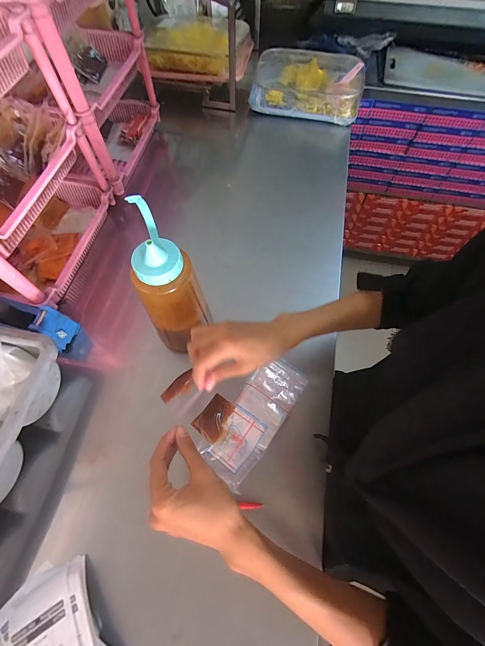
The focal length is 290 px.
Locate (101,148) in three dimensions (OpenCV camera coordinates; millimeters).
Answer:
(-278, -345, 574)

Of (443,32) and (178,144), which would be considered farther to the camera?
(178,144)

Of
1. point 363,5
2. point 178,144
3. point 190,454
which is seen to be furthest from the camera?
point 178,144

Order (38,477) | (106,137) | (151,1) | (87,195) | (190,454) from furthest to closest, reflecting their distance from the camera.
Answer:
(151,1), (106,137), (87,195), (38,477), (190,454)

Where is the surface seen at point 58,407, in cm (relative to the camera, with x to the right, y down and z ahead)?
(-31.2, 14.4, 49.3)

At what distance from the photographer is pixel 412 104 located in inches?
38.36

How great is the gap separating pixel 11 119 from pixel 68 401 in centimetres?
48.9

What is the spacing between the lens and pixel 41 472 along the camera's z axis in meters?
0.478

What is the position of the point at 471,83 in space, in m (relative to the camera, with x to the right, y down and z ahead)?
(0.750, -0.787, 0.953)

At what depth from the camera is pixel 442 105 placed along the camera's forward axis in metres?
0.969

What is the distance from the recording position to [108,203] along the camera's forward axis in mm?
622

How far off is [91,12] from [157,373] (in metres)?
0.795

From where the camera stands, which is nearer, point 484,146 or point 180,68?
point 180,68

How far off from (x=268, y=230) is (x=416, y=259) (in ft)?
4.582

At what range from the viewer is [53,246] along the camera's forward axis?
593 millimetres

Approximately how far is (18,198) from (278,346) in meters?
0.512

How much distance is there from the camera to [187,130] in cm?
95.9

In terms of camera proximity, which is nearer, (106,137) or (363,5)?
(106,137)

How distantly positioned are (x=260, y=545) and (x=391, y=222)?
1568 mm

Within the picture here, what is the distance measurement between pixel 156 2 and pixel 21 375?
1118 millimetres

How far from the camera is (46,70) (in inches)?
17.00

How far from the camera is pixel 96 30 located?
0.651 m

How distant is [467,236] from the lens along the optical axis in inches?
57.21
